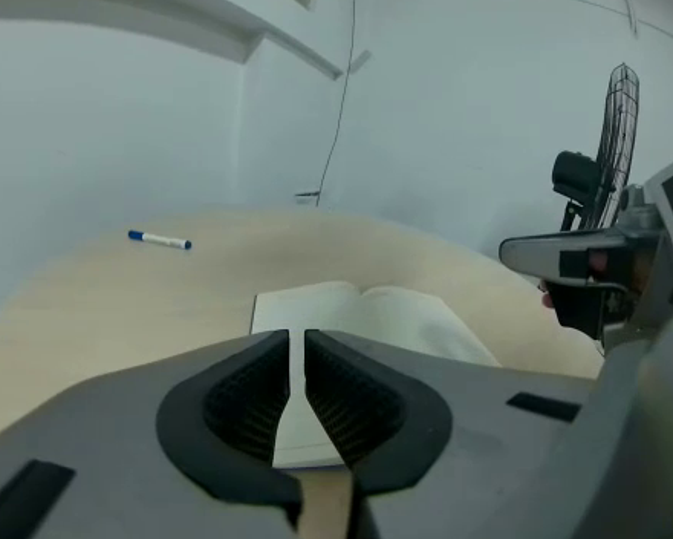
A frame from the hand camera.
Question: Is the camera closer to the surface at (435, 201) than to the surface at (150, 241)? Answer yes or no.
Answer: No

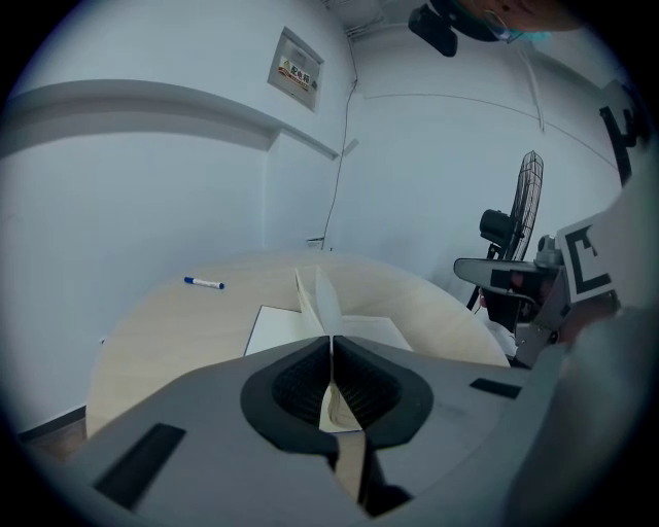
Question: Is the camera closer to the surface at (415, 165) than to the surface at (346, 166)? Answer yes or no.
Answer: Yes

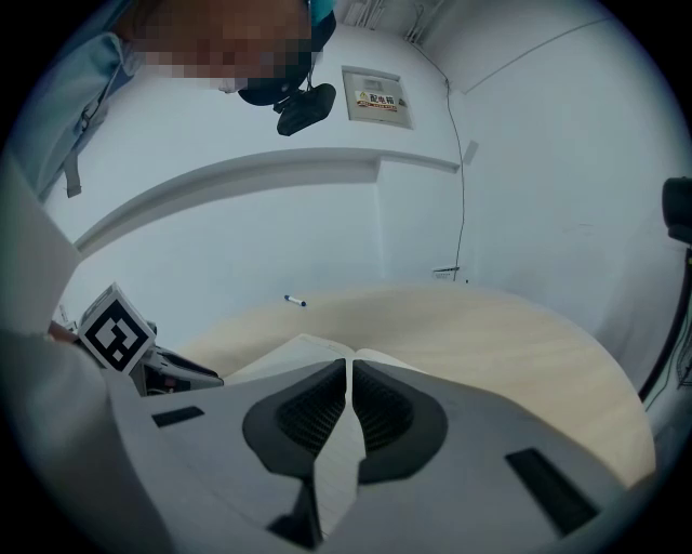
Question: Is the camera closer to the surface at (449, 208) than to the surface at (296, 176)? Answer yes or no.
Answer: No

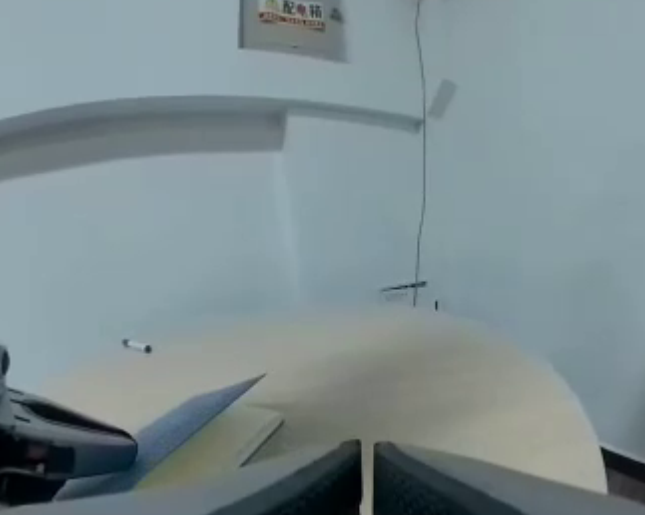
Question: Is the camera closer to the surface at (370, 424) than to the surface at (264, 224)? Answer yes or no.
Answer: Yes

